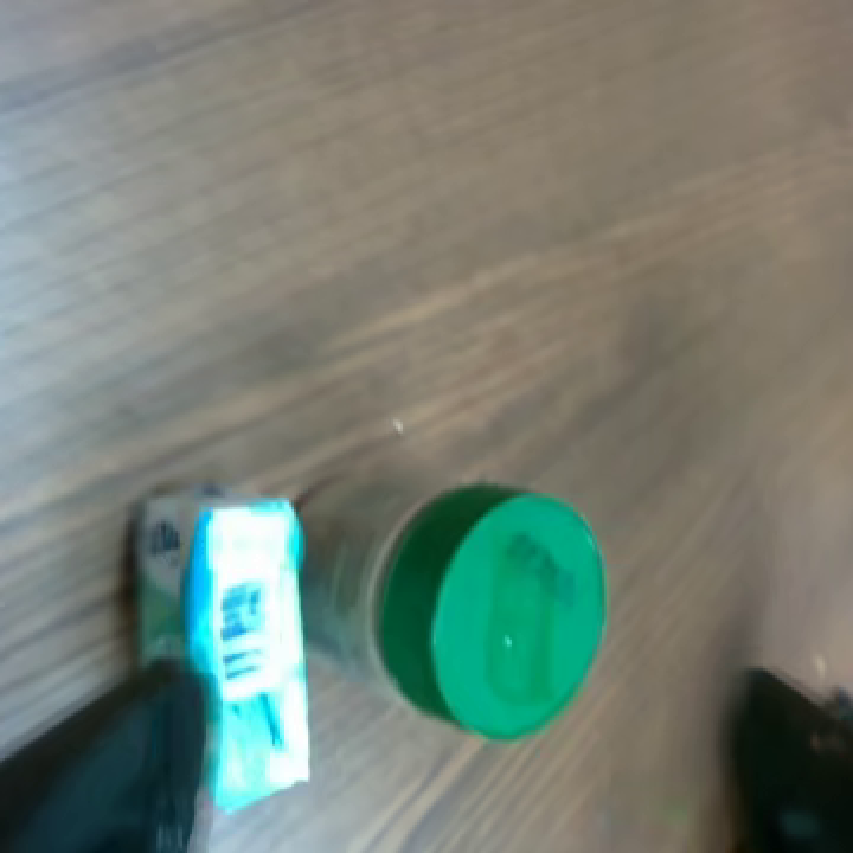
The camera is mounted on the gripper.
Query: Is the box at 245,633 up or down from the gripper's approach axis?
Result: down
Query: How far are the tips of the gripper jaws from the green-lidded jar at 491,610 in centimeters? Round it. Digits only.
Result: 10
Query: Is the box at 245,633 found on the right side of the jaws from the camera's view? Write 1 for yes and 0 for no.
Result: 0
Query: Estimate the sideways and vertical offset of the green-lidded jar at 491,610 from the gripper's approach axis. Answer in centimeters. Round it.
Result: 1 to the right / 5 down
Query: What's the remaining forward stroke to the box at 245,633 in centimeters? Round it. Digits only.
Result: 7
